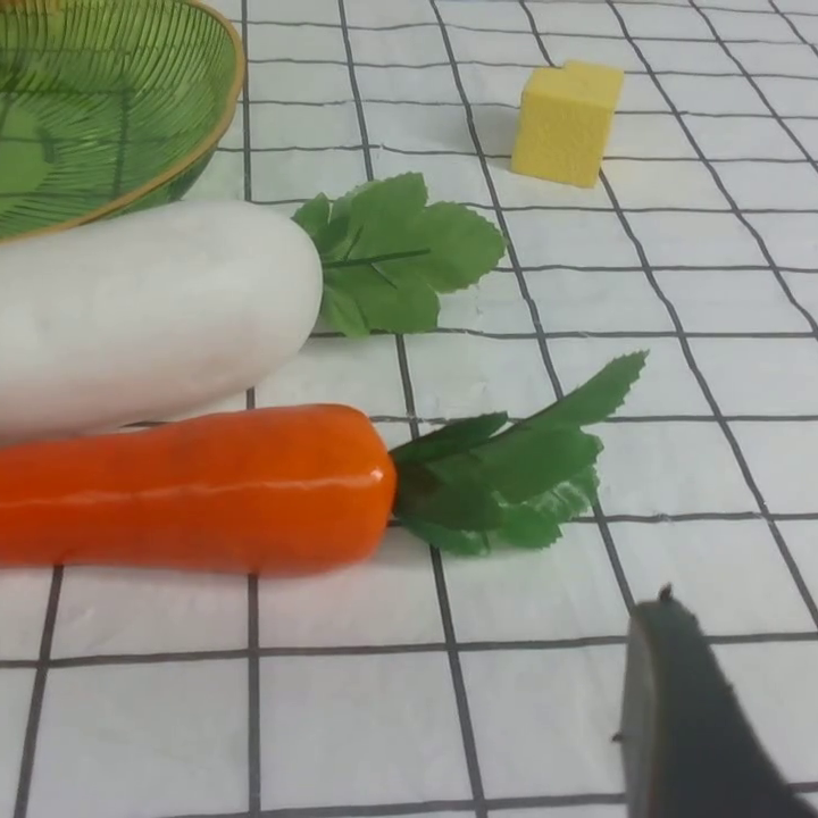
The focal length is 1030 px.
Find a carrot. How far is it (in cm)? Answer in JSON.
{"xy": [123, 487], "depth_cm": 24.9}
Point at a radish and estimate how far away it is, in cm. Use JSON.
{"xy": [89, 318], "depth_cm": 27.0}
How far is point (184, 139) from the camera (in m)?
0.40
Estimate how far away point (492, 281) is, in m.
0.37
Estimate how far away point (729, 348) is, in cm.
35.2
